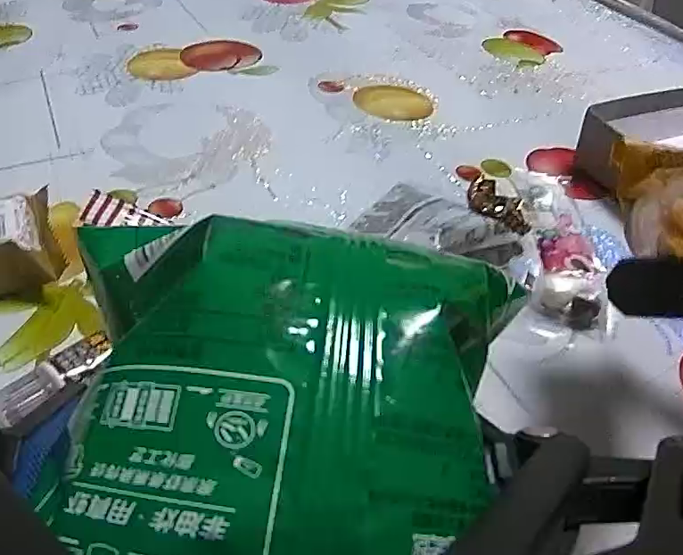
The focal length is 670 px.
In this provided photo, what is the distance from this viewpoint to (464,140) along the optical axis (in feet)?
1.316

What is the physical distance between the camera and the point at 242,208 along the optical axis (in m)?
0.328

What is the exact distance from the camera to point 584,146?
0.379 metres

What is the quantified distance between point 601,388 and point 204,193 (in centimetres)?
21.4

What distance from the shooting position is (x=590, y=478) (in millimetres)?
94

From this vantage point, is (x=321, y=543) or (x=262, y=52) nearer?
(x=321, y=543)

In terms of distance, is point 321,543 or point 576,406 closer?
point 321,543

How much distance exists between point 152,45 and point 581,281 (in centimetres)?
35.9

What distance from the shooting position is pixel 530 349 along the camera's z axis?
0.275 meters

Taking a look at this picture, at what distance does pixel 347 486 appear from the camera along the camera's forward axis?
0.103 m

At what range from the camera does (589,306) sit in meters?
0.287

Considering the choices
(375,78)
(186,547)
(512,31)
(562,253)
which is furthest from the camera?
(512,31)

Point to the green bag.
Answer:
[284, 409]

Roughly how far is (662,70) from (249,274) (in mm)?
550

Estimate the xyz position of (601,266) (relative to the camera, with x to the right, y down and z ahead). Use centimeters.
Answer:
(13.2, -0.4, 32.0)

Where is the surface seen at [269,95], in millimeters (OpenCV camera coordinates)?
(-46, -118, 422)

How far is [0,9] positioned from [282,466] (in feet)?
1.932

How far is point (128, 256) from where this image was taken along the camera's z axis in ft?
0.455
